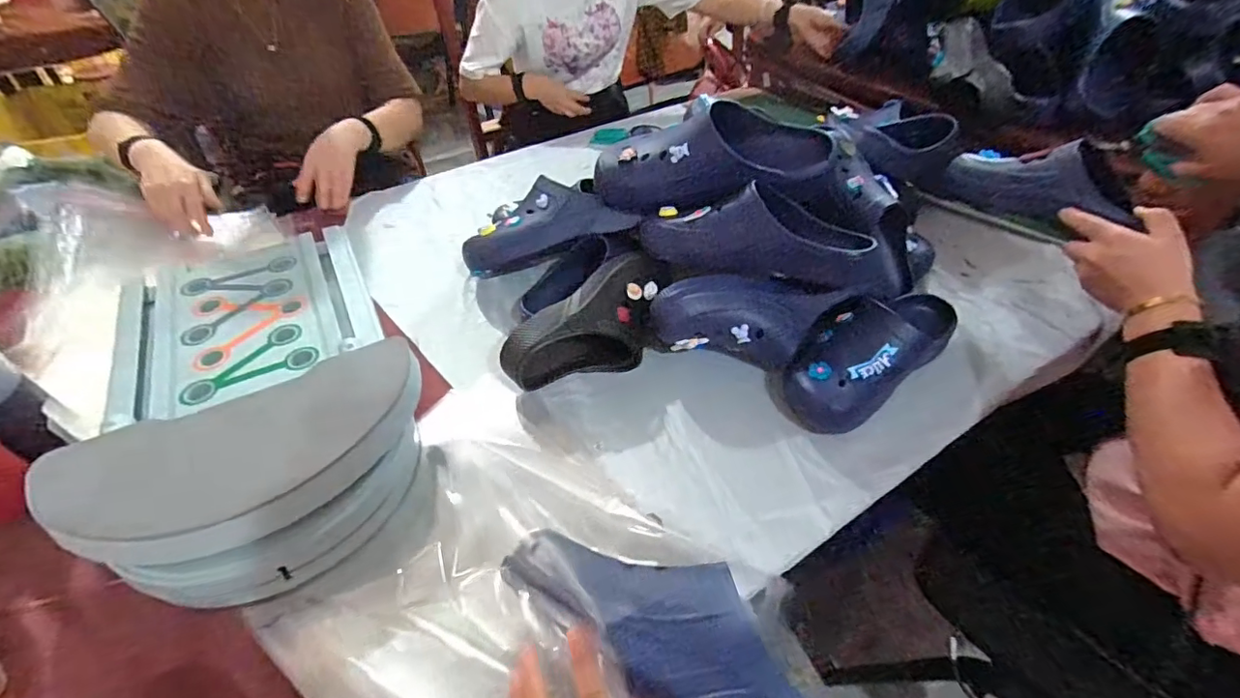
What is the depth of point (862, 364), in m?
0.62
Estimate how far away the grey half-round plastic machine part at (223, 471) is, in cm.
51.7
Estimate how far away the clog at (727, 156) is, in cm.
68.2
